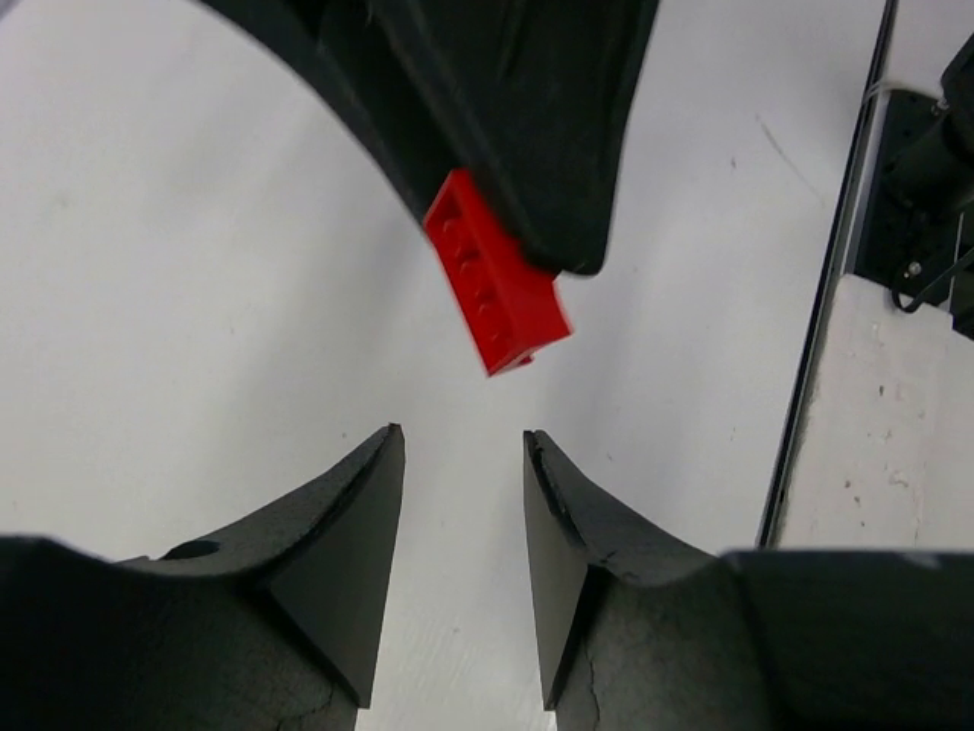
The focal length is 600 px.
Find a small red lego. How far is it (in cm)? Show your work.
Position in the image: (506, 296)
Edges: (454, 171), (533, 352)
Apparent size = √((533 - 454)² + (352 - 171)²) = 197 px
True size ≈ 3.4 cm
Depth = focal length · true size / apparent size = 600 · 3.4 / 197 = 10.4 cm
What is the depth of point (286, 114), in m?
0.474
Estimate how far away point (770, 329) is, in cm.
44.3
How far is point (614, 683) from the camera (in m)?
0.061
